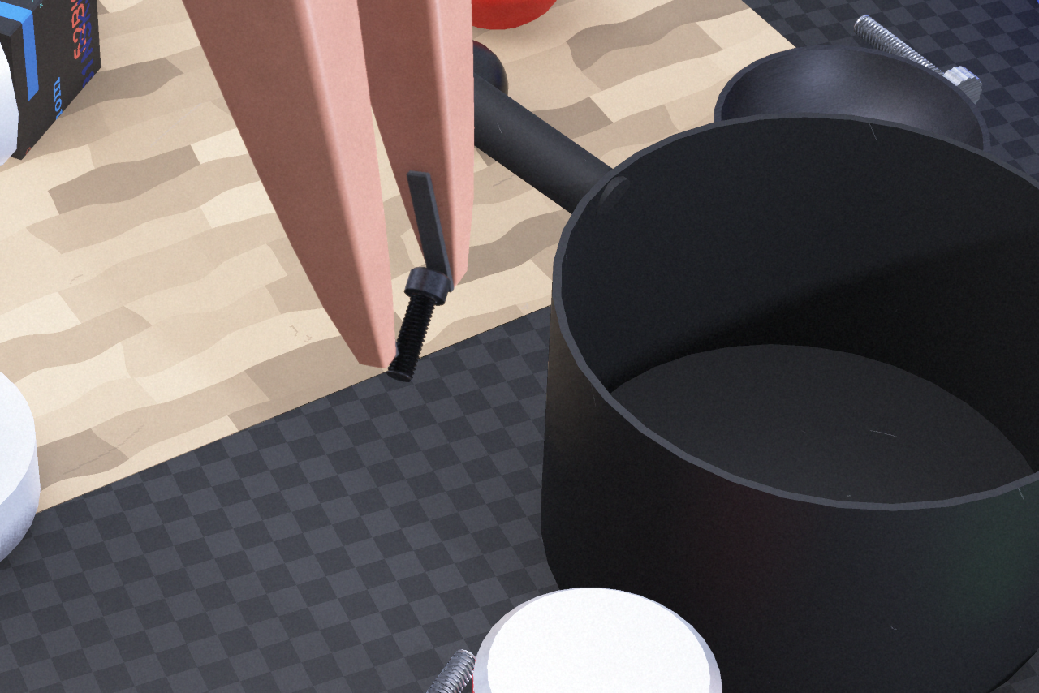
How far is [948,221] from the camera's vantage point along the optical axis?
1013 mm

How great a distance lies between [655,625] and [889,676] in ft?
0.422

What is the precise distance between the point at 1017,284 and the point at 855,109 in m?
0.190

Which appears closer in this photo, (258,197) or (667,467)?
(667,467)

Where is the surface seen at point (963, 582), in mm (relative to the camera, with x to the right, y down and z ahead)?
(145, 77, 891)

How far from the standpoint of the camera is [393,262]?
110.1 cm

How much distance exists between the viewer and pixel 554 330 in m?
0.921

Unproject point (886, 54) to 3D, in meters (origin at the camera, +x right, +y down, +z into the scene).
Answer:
(0.157, -0.125, 1.169)

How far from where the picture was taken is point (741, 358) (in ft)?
3.497

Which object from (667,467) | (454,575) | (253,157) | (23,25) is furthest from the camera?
(23,25)

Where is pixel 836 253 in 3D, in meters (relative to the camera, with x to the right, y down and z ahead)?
(0.121, -0.035, 1.041)

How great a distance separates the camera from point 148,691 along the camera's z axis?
0.934 metres

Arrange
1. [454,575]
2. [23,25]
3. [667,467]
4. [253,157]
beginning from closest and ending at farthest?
[253,157], [667,467], [454,575], [23,25]

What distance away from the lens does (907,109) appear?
116.7cm

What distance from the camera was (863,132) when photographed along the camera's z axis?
3.287ft

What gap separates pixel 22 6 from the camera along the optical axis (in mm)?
1103

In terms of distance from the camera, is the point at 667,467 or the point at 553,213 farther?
the point at 553,213

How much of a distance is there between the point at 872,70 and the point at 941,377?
17.4cm

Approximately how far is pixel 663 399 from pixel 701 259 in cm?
5.7

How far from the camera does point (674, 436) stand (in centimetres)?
103.2

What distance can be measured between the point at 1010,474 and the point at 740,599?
176mm

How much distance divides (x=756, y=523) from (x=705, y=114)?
35.0 centimetres
